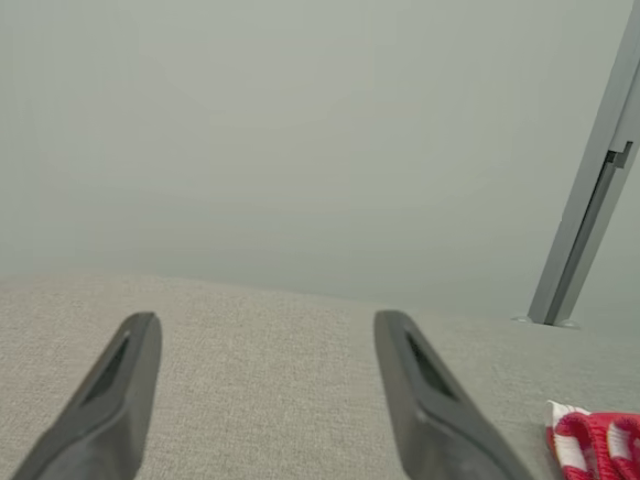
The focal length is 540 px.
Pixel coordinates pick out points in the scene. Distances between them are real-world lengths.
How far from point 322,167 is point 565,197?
1.083ft

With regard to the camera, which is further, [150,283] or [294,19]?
[294,19]

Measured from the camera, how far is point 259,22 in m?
0.685

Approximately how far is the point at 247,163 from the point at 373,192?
0.177 meters

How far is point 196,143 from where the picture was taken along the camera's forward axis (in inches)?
28.87

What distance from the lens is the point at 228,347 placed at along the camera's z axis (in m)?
0.386

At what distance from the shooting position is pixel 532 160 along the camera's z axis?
2.429 ft

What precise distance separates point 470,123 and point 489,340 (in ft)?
1.177

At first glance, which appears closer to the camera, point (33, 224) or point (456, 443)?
point (456, 443)

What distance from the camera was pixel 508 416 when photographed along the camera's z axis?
34.7 centimetres

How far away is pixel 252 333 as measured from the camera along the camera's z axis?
41.2cm

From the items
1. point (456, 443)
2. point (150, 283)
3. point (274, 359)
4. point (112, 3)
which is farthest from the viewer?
point (112, 3)

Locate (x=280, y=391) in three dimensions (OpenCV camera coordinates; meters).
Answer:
(-0.026, 0.098, 0.342)

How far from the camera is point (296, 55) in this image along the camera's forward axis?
69.7cm

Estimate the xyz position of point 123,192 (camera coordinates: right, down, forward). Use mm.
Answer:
(-278, -68, 755)

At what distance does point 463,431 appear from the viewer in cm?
7.6

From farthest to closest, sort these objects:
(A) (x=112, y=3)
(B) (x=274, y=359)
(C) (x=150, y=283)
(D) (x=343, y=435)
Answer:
(A) (x=112, y=3) → (C) (x=150, y=283) → (B) (x=274, y=359) → (D) (x=343, y=435)

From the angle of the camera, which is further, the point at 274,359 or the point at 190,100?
the point at 190,100

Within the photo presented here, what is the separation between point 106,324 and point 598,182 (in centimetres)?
66.2

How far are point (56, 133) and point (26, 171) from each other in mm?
75

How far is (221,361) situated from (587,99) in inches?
23.32

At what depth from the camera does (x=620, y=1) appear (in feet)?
2.223

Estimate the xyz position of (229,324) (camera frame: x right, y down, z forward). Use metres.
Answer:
(-0.072, 0.067, 0.422)
